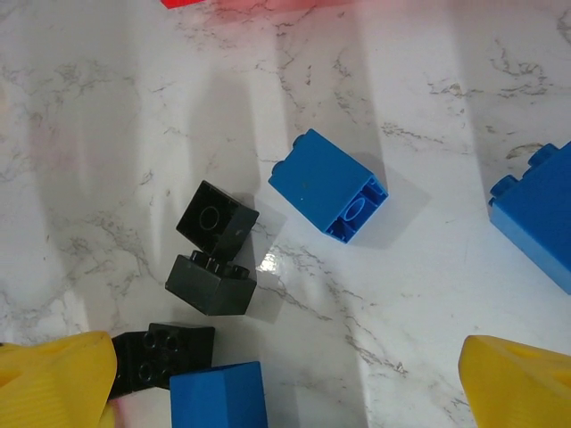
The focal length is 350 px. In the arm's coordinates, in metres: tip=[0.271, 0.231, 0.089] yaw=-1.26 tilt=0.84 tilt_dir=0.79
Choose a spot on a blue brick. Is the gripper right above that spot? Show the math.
Blue brick: at (219, 397)
Spot straight below the gripper: (366, 340)
Gap right in the image ≈ -0.056 m
Gap up in the image ≈ -0.024 m
Image right, in the arm's axes = (cos(yaw), sin(yaw)) = (cos(-1.26), sin(-1.26)) = (0.306, -0.952)
Image up, in the arm's axes = (-sin(yaw), cos(yaw)) = (0.952, 0.306)
Move = gap right × image right + gap up × image up = -0.056 × (0.306, -0.952) + (-0.024) × (0.952, 0.306) = (-0.040, 0.046) m
New position = tip + move = (0.271, 0.231) + (-0.040, 0.046) = (0.231, 0.277) m
Distance to move = √((-0.040)² + 0.046²) = 0.061 m
Lined up (within 0.02 m)? 0.061 ≥ 0.02, so no
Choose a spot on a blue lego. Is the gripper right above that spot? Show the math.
Blue lego: at (330, 187)
Spot straight below the gripper: (366, 340)
Gap right in the image ≈ -0.001 m
Gap up in the image ≈ 0.061 m
Image right, in the arm's axes = (cos(yaw), sin(yaw)) = (cos(-1.26), sin(-1.26)) = (0.306, -0.952)
Image up, in the arm's axes = (-sin(yaw), cos(yaw)) = (0.952, 0.306)
Move = gap right × image right + gap up × image up = -0.001 × (0.306, -0.952) + 0.061 × (0.952, 0.306) = (0.058, 0.020) m
New position = tip + move = (0.271, 0.231) + (0.058, 0.020) = (0.329, 0.251) m
Distance to move = √(0.058² + 0.020²) = 0.061 m
Lined up (within 0.02 m)? 0.061 ≥ 0.02, so no
